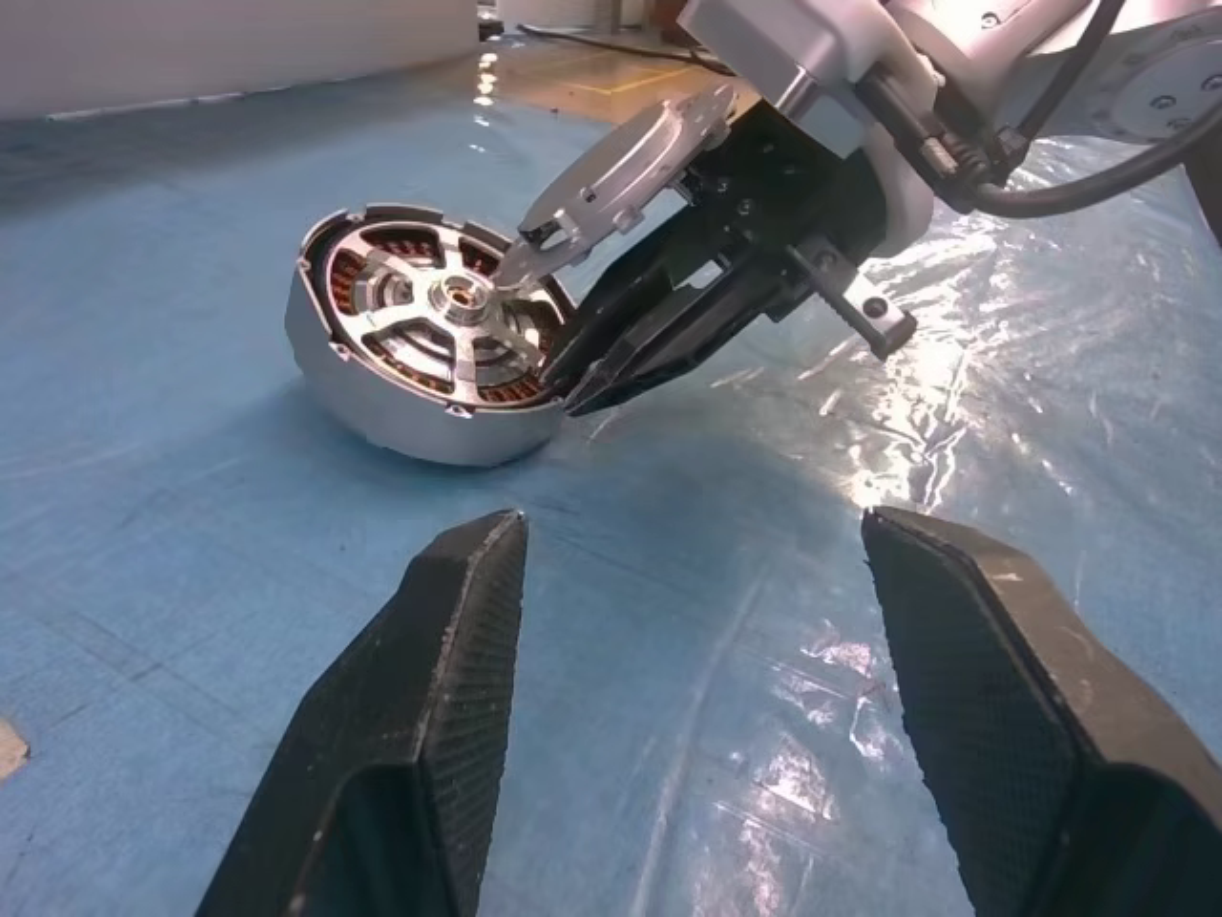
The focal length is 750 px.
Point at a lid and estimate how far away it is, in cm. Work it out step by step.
Location: (623, 172)
Opposite edges: (507, 288), (713, 86)
Span in pixels = √((713 - 507)² + (288 - 86)²) = 289 px
Physical span ≈ 7.7 cm
Depth = focal length × physical span / span in pixels = 750 × 7.7 / 289 = 20.0 cm
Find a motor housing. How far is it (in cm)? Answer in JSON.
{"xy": [422, 344], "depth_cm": 22.0}
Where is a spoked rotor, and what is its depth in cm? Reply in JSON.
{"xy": [440, 310], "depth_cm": 22.5}
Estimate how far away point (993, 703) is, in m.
0.071
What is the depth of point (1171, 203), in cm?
55.5
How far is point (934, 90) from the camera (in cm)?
16.2
